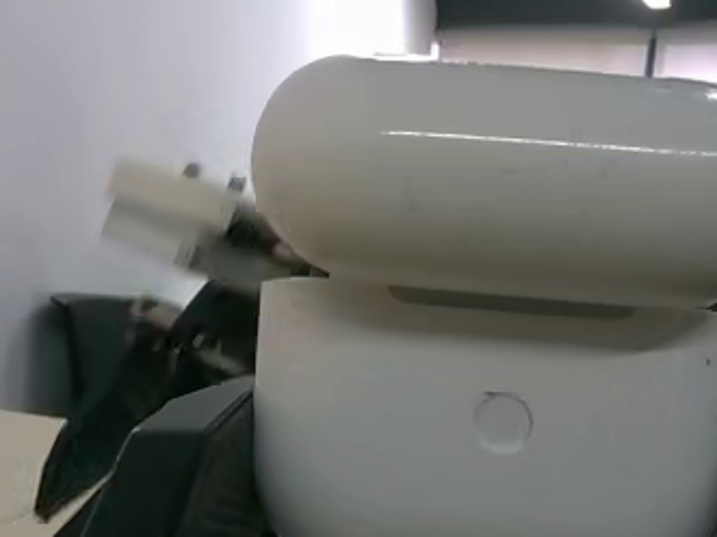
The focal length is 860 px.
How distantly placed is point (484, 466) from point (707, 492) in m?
0.022

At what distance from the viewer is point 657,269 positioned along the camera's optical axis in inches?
2.91

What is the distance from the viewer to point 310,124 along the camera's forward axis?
0.249 ft

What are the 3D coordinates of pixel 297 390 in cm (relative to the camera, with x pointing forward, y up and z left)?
(8.6, -1.2, 0.6)

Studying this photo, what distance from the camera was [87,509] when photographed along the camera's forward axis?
0.231ft

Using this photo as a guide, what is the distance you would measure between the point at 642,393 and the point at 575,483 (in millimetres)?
11

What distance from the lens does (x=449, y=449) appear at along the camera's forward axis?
83mm

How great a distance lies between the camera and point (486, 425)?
8.3cm

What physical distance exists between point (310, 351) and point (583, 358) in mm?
27

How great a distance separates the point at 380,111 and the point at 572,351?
30 mm

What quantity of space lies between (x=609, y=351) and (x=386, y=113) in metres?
0.031

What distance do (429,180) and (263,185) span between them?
0.015 meters

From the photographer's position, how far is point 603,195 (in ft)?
0.236

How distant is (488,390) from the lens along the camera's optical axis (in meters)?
0.083

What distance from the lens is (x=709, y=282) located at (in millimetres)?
75

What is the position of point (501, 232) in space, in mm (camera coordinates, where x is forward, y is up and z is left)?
(74, 3, -12)

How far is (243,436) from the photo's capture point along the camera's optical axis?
87 millimetres

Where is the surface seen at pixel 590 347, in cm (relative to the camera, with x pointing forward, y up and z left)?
(8.2, -0.8, -2.3)
